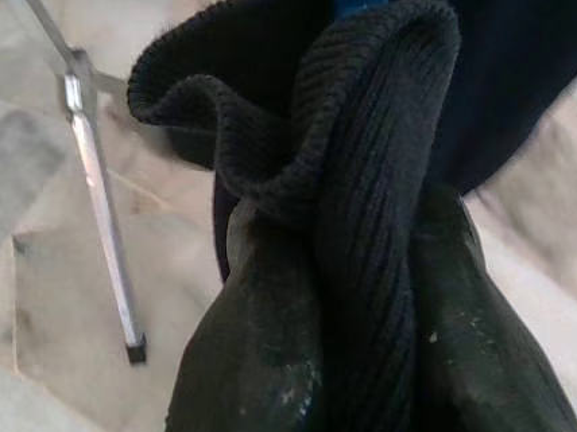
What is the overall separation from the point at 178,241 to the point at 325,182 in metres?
0.767

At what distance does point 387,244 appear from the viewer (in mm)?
60

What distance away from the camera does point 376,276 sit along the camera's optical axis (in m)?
0.060

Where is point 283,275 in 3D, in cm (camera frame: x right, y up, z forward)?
(0.0, -0.7, 6.3)

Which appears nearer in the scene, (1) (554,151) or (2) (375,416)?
(2) (375,416)

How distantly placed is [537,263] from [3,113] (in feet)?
2.898

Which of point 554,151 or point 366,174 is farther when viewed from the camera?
point 554,151

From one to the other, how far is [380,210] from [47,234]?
2.706 feet

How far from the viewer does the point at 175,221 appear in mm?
827

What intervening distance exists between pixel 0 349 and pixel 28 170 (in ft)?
0.905

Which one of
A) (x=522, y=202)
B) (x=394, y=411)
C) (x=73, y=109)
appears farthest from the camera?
(x=522, y=202)

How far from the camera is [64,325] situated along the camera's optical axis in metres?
0.745

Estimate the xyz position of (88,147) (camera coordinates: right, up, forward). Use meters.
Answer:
(-0.211, 0.073, 0.580)

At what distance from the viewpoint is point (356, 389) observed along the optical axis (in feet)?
0.193

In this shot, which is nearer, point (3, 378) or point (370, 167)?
point (370, 167)

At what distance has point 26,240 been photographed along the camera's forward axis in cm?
79.8

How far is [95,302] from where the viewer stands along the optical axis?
0.760 metres

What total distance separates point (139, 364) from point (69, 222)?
242mm

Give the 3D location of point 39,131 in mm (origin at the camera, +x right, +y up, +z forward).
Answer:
(-401, 137, 883)

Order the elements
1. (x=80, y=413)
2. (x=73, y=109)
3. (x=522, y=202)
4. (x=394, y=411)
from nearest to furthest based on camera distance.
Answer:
1. (x=394, y=411)
2. (x=73, y=109)
3. (x=80, y=413)
4. (x=522, y=202)

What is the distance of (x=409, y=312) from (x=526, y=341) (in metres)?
0.013

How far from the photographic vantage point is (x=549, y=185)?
885mm

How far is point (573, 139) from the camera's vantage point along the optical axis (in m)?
0.928
